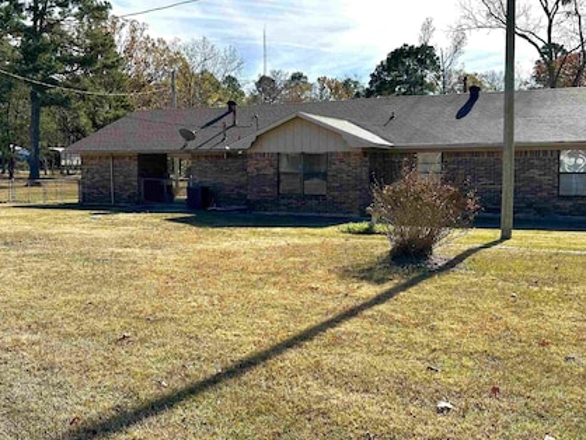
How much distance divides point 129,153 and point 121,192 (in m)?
1.58

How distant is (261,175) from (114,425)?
1535 centimetres

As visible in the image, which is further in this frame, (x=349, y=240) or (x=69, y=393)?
(x=349, y=240)

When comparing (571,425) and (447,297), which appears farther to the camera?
(447,297)

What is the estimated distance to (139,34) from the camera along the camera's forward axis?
47.7 meters

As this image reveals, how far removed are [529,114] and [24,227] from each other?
14.8 m

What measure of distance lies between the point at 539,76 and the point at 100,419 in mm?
43304

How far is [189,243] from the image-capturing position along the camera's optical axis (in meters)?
11.7

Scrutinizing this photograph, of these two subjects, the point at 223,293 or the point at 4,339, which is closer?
the point at 4,339

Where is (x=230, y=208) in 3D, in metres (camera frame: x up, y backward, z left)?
(0.41, -20.08, 2.11)

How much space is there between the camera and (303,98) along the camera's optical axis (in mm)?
56969

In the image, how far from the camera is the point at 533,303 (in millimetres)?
6672

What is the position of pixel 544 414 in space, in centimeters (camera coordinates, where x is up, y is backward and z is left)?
(-120, -378, -155)

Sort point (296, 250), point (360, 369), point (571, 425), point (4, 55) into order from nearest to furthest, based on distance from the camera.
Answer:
1. point (571, 425)
2. point (360, 369)
3. point (296, 250)
4. point (4, 55)

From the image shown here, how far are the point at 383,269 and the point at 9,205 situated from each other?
18.1 metres

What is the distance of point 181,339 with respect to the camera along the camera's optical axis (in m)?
5.23

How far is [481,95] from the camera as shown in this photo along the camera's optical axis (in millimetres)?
20847

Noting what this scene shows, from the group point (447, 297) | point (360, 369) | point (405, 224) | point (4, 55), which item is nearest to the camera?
point (360, 369)

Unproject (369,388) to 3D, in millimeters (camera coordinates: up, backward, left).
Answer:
(-1161, -4170, -524)

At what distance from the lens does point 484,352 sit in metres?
4.96

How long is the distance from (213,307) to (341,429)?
305cm

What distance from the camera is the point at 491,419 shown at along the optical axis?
145 inches

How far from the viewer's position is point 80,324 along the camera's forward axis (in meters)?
5.71
